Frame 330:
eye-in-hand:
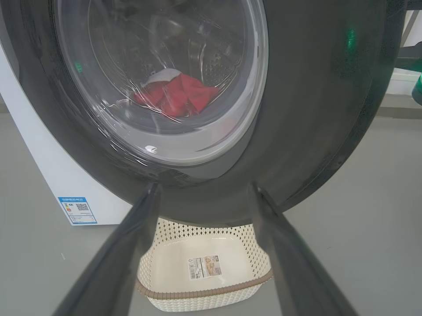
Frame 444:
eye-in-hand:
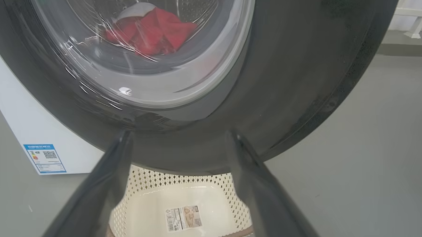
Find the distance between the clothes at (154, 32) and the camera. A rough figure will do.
43 cm
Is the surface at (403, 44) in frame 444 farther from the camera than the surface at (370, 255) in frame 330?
yes
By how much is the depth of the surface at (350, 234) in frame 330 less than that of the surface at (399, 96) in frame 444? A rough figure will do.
37 cm
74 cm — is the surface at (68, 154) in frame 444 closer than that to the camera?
yes
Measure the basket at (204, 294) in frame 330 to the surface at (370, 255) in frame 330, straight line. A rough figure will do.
48 cm
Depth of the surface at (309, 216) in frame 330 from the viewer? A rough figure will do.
66 cm
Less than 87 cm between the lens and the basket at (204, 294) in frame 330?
yes
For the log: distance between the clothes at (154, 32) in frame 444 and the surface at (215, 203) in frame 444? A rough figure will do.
41 cm
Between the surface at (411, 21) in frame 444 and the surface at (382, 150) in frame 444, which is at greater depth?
the surface at (411, 21) in frame 444
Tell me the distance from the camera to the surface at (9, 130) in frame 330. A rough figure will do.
92 cm
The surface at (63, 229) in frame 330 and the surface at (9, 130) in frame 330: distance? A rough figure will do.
69 cm
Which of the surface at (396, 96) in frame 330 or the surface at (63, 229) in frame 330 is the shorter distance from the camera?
the surface at (63, 229) in frame 330
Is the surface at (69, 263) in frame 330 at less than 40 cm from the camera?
no
